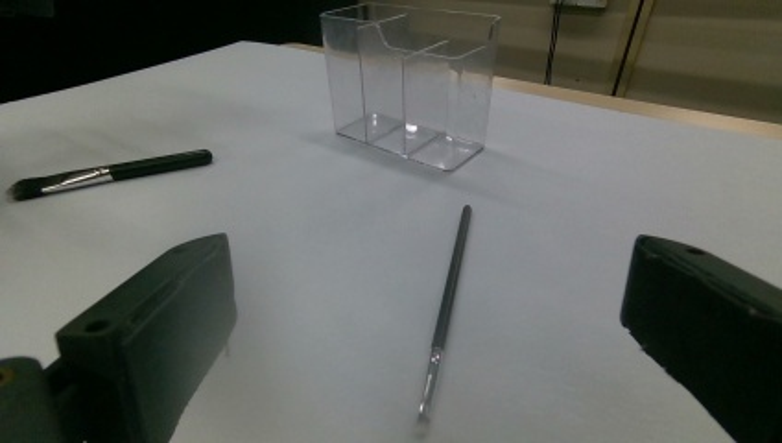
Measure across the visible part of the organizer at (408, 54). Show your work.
Real span ≈ 13.2 cm
Edge pixels: (328, 78), (489, 94)
Span in the image = sqrt((489 - 328)^2 + (94 - 78)^2) = 162 px
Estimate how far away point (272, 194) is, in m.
0.29
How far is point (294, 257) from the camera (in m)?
0.23
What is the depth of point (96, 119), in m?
0.42
